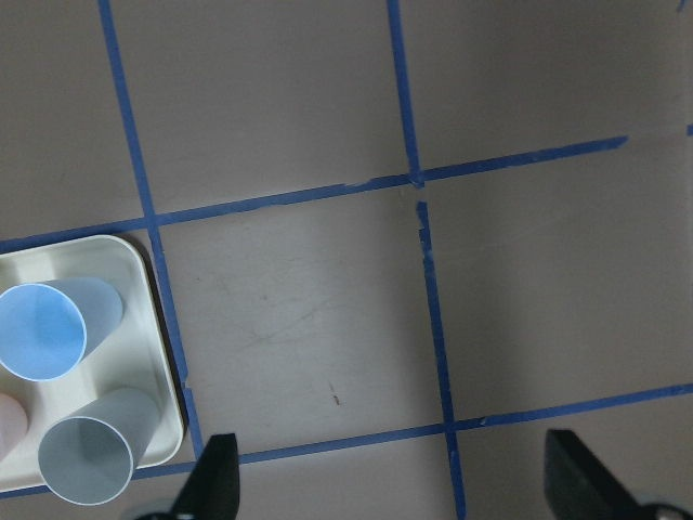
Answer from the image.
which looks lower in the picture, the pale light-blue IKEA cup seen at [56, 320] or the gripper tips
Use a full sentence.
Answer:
In the picture, the gripper tips appear lower than the pale light-blue IKEA cup seen at [56, 320].
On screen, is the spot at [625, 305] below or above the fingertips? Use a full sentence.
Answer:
The spot at [625, 305] appears above the fingertips in the image.
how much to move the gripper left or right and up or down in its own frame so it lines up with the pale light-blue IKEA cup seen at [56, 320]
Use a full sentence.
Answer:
It's 277 millimetres to the left and 27 millimetres down in the gripper's frame.
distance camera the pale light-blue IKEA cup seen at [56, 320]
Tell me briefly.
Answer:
Estimated at 450 millimetres.
